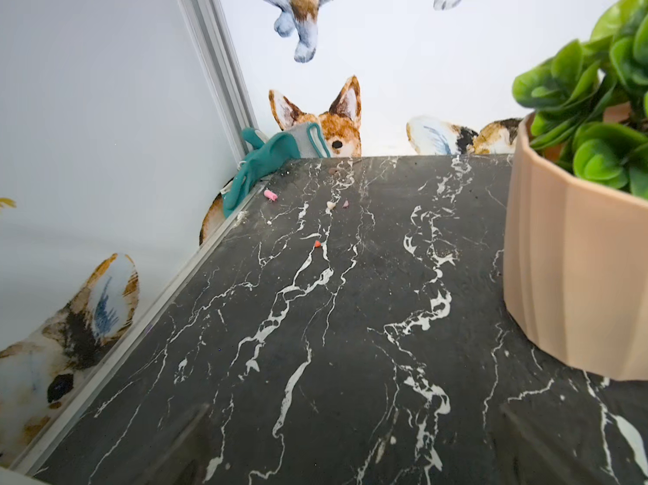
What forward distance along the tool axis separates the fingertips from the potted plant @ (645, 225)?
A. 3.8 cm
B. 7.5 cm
A.
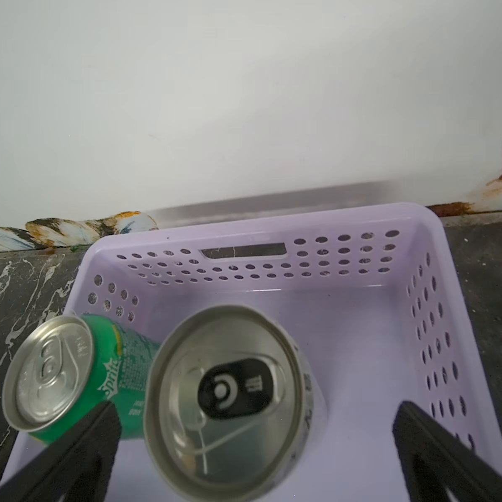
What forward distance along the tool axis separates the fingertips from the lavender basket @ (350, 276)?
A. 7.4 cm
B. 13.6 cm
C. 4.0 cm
B.
